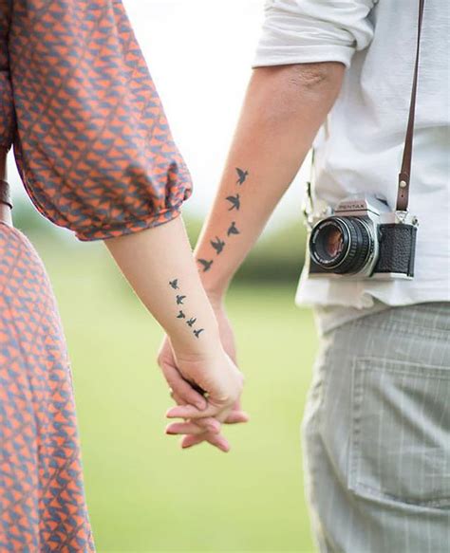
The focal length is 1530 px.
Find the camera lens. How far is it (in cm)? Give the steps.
Pixel: (341, 245)
Edge pixels: (309, 245), (373, 244)
Size in the image = sqrt((373 - 309)**2 + (245 - 244)**2) = 64 px
Physical size ~ 7.2 cm
Distance = focal length * physical size / size in the image = 1530 * 7.2 / 64 = 172.1 cm
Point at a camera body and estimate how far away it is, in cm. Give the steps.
Pixel: (362, 241)
Edge pixels: (309, 242), (415, 240)
Size in the image = sqrt((415 - 309)**2 + (242 - 240)**2) = 106 px
Physical size ~ 12.0 cm
Distance = focal length * physical size / size in the image = 1530 * 12.0 / 106 = 173.2 cm
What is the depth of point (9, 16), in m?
1.448
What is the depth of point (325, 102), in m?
1.739
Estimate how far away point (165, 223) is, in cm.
149.0
